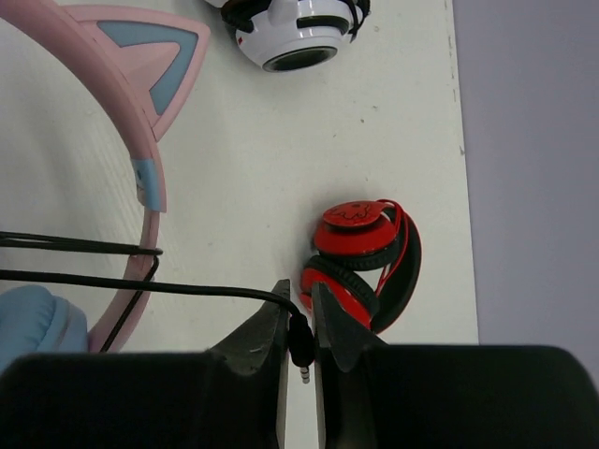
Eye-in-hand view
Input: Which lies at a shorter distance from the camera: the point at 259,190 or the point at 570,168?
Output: The point at 259,190.
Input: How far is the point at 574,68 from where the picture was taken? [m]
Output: About 0.427 meters.
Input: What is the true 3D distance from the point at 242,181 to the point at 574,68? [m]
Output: About 0.407 meters.
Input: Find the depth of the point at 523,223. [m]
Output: About 0.540 meters.
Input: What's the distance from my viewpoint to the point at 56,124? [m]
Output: About 0.264 meters.
